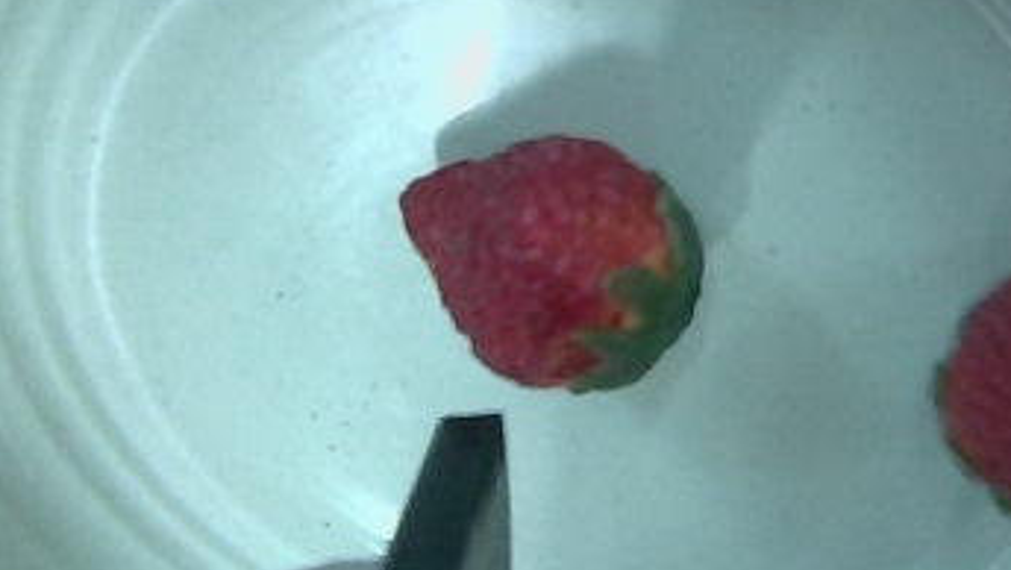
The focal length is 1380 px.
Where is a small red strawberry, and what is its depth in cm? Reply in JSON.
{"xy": [559, 251], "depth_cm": 16.0}
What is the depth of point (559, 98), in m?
0.177
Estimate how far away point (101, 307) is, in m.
0.201
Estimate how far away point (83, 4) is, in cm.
17.0
